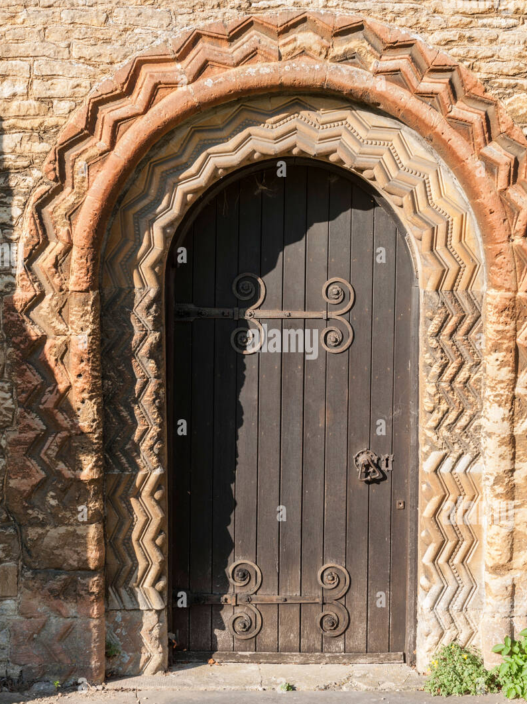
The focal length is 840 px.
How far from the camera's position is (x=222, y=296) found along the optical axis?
14.4ft

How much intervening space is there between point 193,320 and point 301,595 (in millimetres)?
1574

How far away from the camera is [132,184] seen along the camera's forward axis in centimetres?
419

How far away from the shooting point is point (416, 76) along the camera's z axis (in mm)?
4125

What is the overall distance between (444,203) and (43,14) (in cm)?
216

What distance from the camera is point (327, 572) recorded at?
4.42 meters

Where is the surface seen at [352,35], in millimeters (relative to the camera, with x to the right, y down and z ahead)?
(440, -1555, 4148)

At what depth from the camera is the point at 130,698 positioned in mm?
4041

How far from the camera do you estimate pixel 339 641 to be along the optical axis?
4455 mm

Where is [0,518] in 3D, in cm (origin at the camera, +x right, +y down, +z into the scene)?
(-130, 82, 415)

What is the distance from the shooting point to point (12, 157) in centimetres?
412

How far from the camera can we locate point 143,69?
4.10 meters

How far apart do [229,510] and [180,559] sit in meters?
0.37

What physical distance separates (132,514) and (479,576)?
1.81 metres

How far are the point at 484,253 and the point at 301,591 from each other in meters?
2.01

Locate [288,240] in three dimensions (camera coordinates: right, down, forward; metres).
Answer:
(0.13, -0.58, 4.40)

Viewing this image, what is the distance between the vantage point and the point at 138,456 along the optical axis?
4.21 meters

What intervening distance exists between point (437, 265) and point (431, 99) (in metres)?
0.82
